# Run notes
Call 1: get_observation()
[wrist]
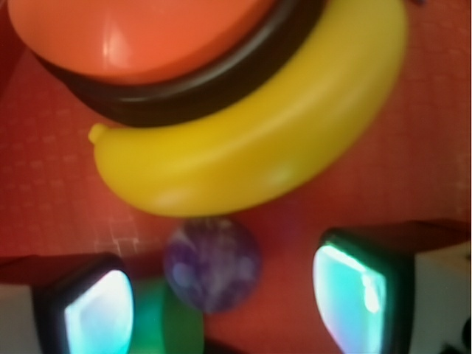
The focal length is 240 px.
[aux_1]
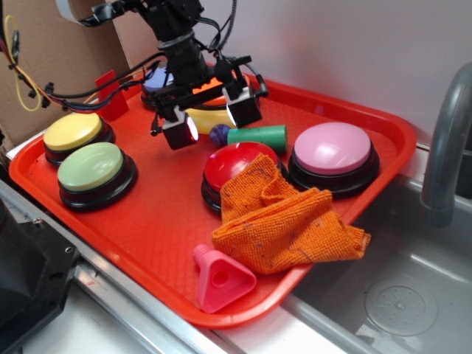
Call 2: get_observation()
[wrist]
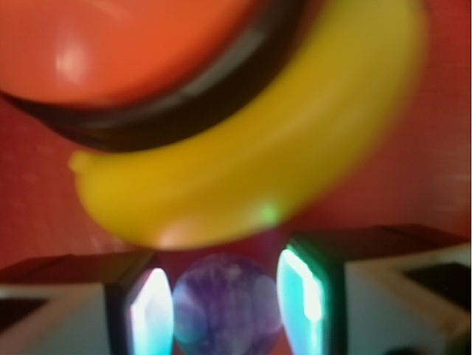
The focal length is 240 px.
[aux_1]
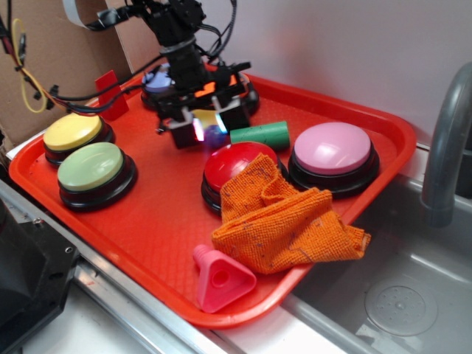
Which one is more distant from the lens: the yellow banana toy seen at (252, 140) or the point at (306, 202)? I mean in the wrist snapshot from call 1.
the point at (306, 202)
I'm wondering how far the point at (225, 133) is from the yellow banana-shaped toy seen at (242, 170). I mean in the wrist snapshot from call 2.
~9 millimeters
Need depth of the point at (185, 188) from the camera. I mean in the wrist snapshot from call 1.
~57 millimeters
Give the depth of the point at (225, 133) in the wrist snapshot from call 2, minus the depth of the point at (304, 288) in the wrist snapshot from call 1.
-25 millimeters
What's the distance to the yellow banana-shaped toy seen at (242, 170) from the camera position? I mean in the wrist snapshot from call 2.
~53 millimeters
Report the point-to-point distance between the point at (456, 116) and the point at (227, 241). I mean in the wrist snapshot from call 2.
~77 millimeters
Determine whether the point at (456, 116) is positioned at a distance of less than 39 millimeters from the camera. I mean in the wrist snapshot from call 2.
no
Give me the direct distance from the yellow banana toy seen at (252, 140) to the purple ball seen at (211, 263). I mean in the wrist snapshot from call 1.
~30 millimeters
